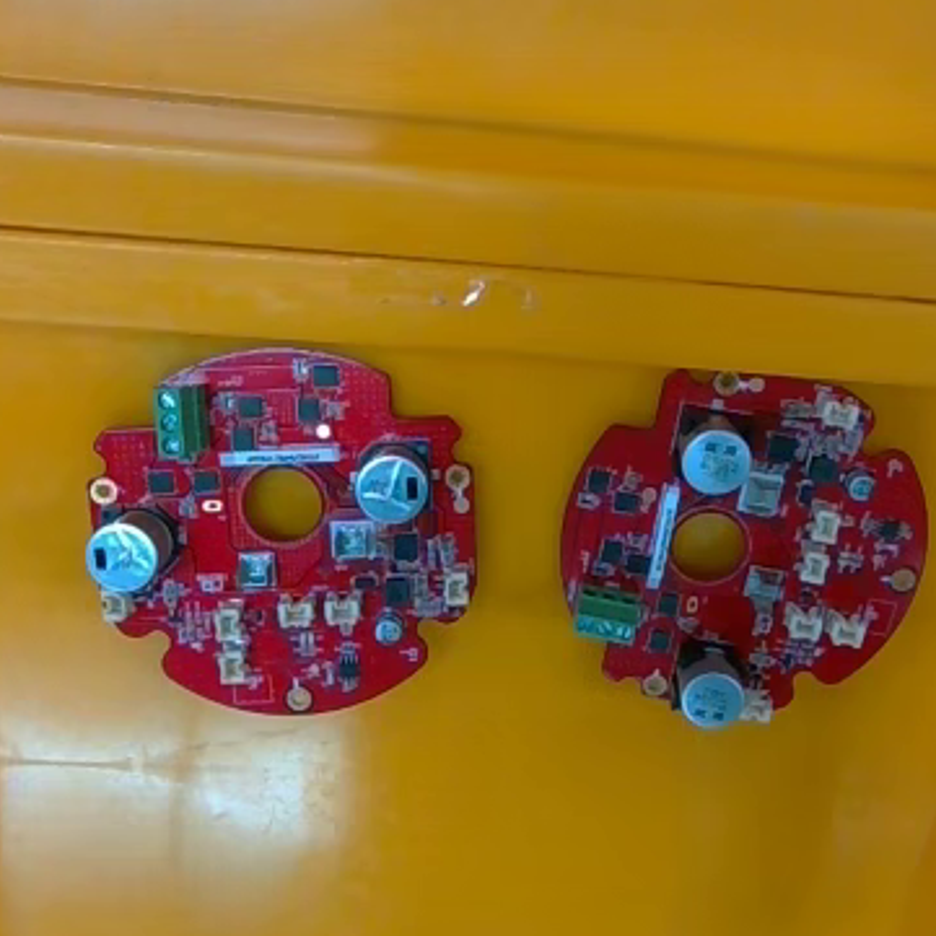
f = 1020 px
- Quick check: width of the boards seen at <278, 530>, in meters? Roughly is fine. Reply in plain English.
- The real width of the boards seen at <278, 530> is roughly 0.09 meters.
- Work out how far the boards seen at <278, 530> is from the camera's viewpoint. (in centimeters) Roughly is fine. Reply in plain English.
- The camera is separated from the boards seen at <278, 530> by 25 centimeters.
